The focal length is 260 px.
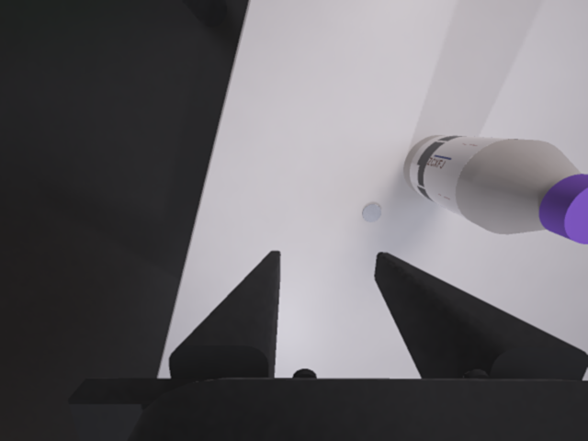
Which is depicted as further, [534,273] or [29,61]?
[29,61]

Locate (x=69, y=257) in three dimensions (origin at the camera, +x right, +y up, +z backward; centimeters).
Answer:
(-81.5, -13.5, -96.1)

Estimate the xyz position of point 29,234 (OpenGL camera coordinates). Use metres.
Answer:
(-0.929, -0.050, -0.931)

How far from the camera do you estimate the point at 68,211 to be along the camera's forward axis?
903mm

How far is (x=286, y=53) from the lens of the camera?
0.223m

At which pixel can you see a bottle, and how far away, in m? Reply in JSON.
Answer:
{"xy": [502, 184], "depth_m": 0.143}

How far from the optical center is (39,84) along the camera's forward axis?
0.774 meters

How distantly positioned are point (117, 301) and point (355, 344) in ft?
3.422

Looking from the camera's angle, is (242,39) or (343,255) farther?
(343,255)

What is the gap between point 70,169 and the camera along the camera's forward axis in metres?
0.855

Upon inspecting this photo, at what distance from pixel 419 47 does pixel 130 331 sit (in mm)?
1289

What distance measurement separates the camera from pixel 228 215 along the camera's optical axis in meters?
0.271

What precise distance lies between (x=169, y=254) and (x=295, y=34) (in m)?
0.906

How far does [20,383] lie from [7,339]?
247mm

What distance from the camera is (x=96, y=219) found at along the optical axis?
0.911m

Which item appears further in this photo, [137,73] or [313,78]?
[137,73]

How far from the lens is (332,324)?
1.039ft

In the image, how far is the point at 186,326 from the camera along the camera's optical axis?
1.043 feet

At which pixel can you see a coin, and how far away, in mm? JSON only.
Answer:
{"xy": [371, 212], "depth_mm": 268}
